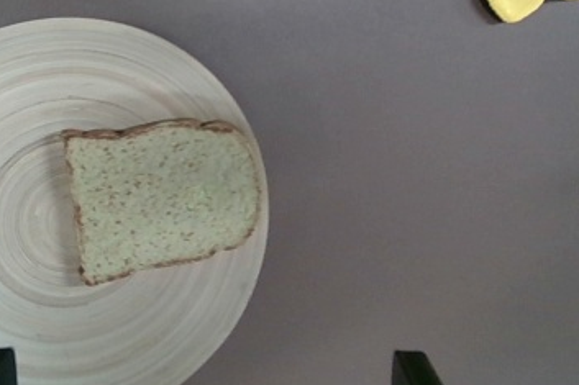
the toast at pixel x=163, y=199 span across ... 146 millimetres.
